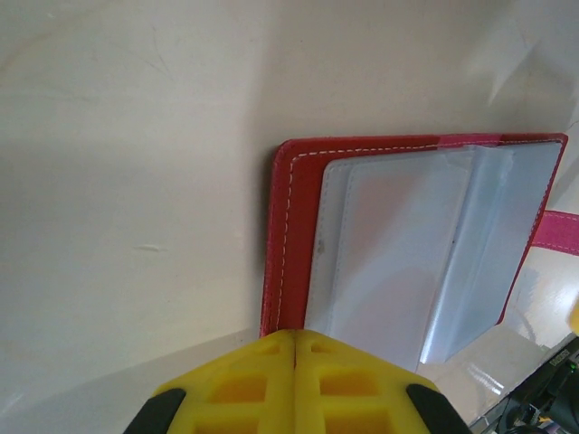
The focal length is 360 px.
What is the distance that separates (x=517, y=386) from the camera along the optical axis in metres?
0.332

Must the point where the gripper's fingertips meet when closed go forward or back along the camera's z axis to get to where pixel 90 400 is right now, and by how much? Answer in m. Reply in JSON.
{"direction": "back", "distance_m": 0.018}

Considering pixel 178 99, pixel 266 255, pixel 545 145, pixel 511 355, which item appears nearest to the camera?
pixel 178 99

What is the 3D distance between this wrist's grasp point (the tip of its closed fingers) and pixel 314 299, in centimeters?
1.4

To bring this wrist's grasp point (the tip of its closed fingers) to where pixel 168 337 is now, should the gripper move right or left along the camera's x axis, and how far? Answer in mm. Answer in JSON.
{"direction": "left", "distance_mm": 30}

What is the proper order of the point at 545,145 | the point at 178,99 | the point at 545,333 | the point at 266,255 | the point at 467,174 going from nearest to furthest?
the point at 178,99, the point at 266,255, the point at 467,174, the point at 545,145, the point at 545,333

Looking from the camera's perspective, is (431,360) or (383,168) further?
(431,360)

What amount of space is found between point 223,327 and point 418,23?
93mm

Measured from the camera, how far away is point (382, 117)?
9.6 cm

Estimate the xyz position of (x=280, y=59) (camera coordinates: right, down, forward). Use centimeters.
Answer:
(-0.2, -3.2, 7.3)

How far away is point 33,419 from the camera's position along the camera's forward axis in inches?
2.76

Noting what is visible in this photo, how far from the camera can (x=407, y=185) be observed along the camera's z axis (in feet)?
0.328

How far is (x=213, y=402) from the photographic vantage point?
61mm

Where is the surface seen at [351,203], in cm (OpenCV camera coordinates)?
(1.5, -0.3, 8.9)

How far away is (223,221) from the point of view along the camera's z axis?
0.259 ft

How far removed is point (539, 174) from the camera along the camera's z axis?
0.484 ft

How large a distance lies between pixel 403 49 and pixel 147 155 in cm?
6.9

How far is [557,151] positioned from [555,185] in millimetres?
46

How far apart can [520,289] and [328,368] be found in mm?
204

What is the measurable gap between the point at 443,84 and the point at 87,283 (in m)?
0.107

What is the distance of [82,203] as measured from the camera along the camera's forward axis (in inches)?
2.41

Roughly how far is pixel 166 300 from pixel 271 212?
30 millimetres

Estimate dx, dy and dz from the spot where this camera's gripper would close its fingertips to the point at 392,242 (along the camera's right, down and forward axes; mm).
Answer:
(29, -27, 12)

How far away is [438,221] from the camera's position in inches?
4.61

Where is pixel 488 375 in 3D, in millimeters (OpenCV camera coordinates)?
(143, 115, 254)

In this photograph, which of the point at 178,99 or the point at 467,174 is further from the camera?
the point at 467,174

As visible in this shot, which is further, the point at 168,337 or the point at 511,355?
the point at 511,355
